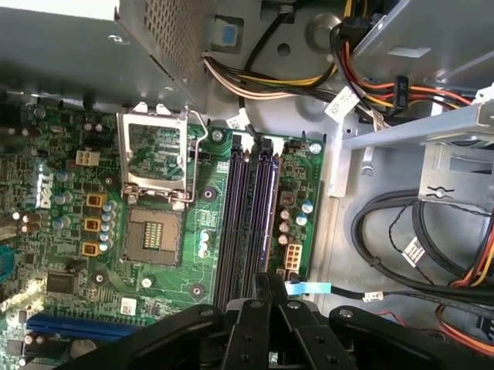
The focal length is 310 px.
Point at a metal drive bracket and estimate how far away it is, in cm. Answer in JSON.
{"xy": [416, 127], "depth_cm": 12.3}
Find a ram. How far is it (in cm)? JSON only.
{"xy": [267, 230], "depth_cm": 19.8}
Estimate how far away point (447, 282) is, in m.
0.236
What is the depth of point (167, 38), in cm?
12.3
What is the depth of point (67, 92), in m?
0.209
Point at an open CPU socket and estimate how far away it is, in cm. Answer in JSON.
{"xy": [154, 230], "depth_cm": 22.7}
